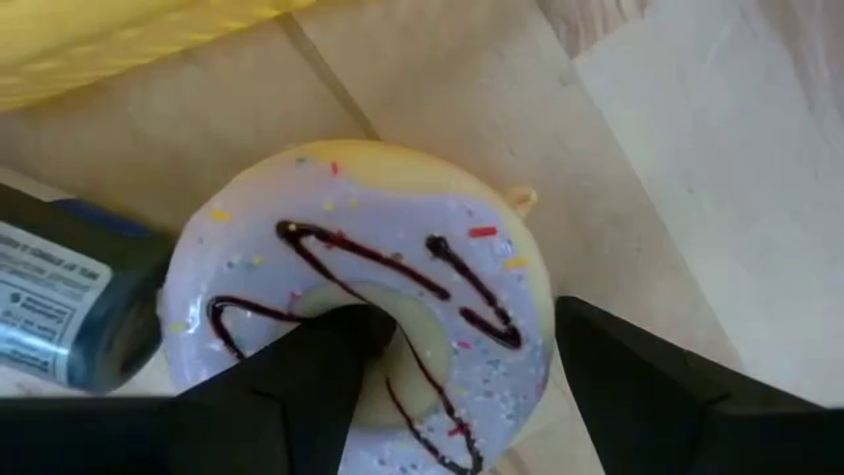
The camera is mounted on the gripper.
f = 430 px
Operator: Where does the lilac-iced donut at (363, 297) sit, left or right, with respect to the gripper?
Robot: Confirmed: left.
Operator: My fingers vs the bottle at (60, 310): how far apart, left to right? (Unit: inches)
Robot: Estimate: 2.8 inches to the left.
